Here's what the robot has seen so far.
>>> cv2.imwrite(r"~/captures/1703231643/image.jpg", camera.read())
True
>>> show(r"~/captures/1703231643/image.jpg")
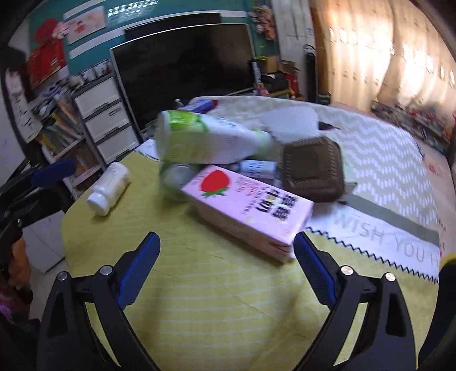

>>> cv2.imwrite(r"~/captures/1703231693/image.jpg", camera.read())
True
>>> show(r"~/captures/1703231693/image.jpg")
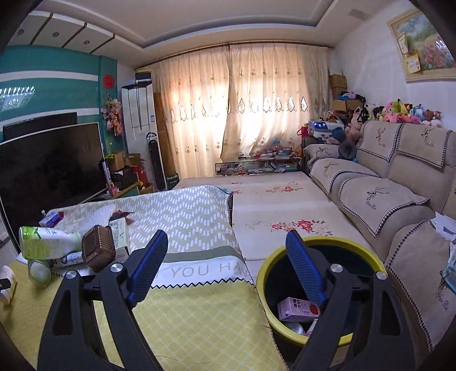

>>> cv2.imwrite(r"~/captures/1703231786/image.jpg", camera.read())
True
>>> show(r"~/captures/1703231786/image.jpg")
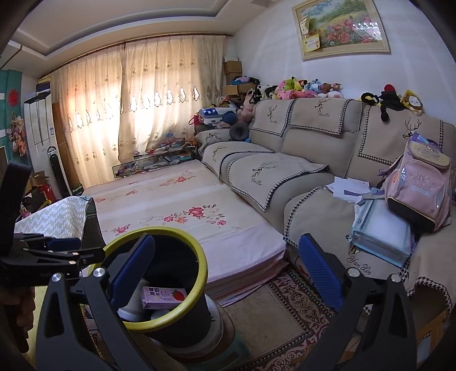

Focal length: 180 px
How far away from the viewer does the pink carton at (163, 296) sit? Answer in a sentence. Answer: The depth is 34.3 cm.
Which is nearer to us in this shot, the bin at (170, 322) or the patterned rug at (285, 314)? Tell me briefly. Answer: The bin, I think.
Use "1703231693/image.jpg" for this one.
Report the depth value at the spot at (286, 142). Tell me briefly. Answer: Estimated at 267.1 cm.
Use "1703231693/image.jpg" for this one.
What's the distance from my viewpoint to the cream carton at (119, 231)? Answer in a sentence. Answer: I'd estimate 27.4 cm.
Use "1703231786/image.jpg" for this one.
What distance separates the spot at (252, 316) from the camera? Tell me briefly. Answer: About 68.4 cm.
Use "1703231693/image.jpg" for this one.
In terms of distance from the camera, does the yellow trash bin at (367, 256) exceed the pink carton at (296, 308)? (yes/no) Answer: No
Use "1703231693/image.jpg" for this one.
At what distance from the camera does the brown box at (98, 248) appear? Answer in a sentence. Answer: That's 20.0 cm.
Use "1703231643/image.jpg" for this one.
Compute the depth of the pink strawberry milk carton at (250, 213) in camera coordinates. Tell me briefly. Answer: Around 14.4 cm.
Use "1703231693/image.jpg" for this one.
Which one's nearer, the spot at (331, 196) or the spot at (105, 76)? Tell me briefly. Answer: Closer: the spot at (331, 196)
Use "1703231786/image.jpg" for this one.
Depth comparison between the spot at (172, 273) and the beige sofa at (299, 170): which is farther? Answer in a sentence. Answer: That would be the beige sofa at (299, 170).
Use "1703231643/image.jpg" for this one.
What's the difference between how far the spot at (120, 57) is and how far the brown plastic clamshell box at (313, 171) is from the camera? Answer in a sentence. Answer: I'd say 79.0 cm.
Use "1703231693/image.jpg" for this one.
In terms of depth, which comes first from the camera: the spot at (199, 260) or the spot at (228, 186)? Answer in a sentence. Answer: The spot at (199, 260) is closer.
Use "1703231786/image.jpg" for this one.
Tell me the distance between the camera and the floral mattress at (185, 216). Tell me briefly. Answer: About 122.8 cm.
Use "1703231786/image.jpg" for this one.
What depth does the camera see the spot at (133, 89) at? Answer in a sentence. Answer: I'd say 212.0 cm.
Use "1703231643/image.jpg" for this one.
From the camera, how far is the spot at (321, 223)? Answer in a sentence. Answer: It's 16.1 cm away.
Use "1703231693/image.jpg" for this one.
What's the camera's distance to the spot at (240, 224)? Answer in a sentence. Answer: I'd say 128.6 cm.
